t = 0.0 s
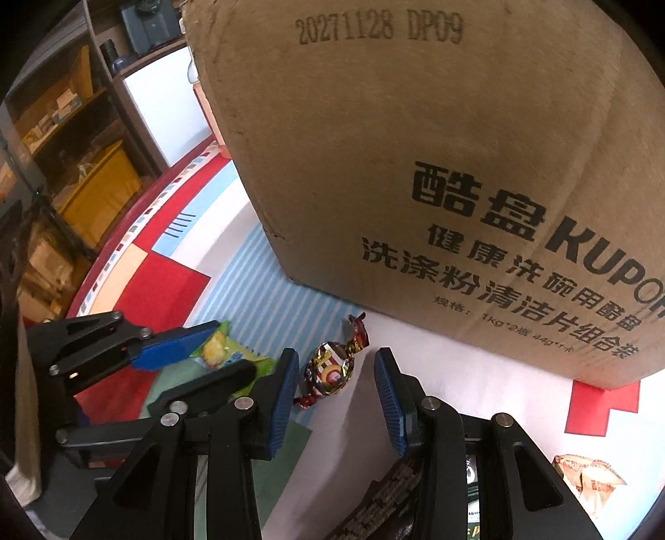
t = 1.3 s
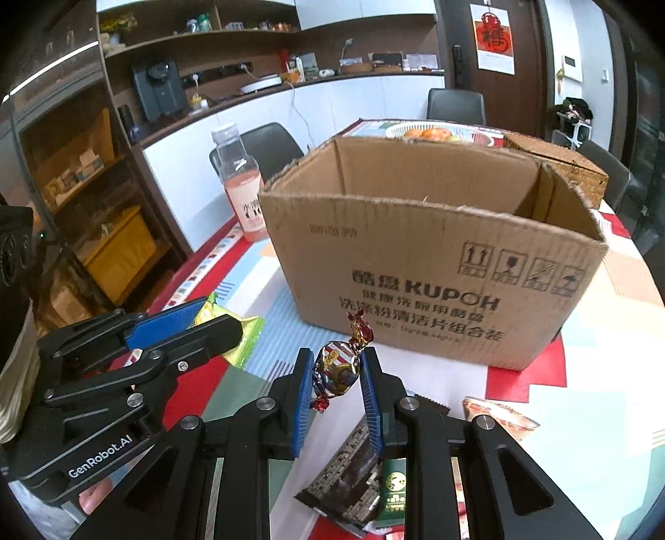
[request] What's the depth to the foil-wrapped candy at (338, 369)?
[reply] 10.2 cm
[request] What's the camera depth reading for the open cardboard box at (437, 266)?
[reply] 14.2 cm
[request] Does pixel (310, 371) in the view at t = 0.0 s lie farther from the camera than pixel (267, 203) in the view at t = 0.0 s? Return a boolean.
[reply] True
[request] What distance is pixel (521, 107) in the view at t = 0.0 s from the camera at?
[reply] 2.8 cm
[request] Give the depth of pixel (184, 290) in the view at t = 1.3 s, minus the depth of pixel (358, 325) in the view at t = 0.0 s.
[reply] 22.7 cm
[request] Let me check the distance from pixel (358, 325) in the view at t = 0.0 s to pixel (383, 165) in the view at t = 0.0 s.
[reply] 8.1 cm
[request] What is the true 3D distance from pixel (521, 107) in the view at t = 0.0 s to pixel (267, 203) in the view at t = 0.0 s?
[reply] 8.8 cm
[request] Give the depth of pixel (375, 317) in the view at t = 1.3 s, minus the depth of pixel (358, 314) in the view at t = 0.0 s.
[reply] 6.7 cm
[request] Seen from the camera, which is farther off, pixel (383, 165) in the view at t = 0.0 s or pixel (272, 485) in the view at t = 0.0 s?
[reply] Pixel (272, 485) in the view at t = 0.0 s
